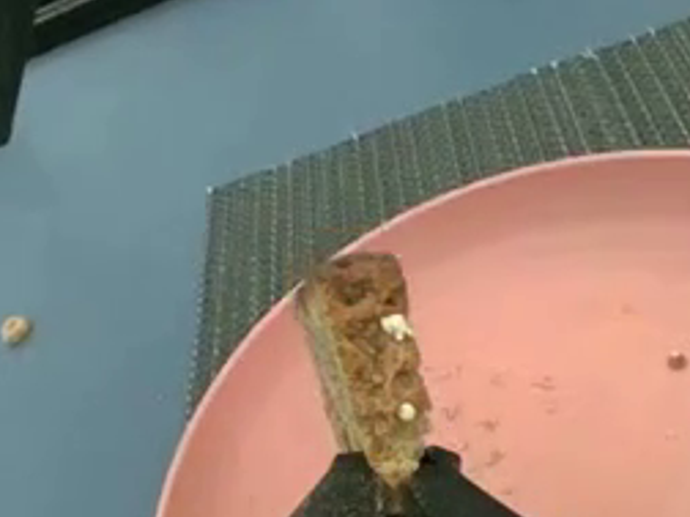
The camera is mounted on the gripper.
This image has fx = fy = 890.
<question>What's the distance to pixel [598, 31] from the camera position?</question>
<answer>34.3 centimetres</answer>
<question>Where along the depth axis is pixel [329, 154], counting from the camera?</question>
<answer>35.0 centimetres</answer>
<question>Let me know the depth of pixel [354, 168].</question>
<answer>33.8 centimetres</answer>
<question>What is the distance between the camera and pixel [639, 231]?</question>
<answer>24.3 centimetres</answer>
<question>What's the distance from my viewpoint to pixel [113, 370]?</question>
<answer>30.8 centimetres</answer>
